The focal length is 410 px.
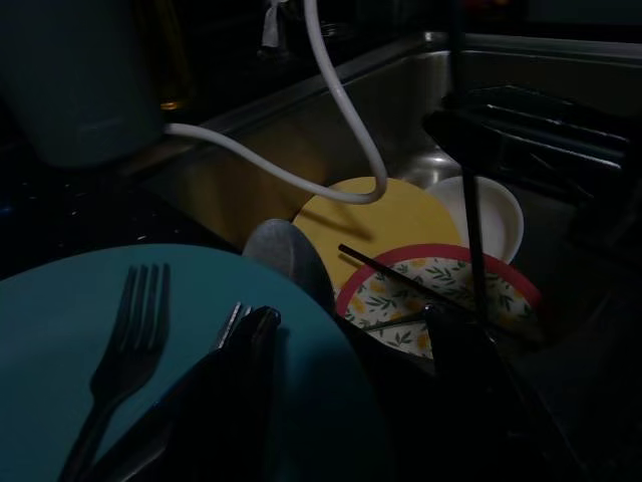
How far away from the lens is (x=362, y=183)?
52.6cm

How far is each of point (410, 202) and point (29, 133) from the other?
0.39 metres

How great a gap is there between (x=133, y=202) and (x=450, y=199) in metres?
0.38

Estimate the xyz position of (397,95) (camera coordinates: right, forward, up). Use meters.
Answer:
(0.102, 0.564, 0.203)

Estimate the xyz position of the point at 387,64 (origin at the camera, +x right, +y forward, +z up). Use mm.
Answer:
(85, 542, 238)

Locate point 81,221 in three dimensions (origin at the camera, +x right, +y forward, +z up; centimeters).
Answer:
(-15.6, 25.8, 1.3)

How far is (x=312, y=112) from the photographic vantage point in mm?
479

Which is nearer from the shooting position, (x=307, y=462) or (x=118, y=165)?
(x=307, y=462)

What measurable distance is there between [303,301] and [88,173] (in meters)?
0.25

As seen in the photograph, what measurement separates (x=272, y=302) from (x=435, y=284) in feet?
1.01

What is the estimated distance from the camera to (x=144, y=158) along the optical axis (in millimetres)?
355

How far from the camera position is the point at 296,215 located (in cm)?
51.0

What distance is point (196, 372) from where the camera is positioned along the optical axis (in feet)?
0.26

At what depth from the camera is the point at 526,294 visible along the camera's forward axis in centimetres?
39.3

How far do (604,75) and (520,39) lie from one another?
116mm

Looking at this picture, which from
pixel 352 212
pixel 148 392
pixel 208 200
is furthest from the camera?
pixel 352 212

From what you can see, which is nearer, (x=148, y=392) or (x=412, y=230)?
(x=148, y=392)

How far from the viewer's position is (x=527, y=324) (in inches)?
14.67

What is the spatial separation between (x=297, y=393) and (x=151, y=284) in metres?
0.09

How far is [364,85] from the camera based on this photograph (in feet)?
1.71

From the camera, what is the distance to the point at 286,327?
0.15m

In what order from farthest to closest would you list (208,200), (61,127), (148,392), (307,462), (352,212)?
(352,212) → (208,200) → (61,127) → (148,392) → (307,462)

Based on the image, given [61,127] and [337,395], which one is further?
[61,127]
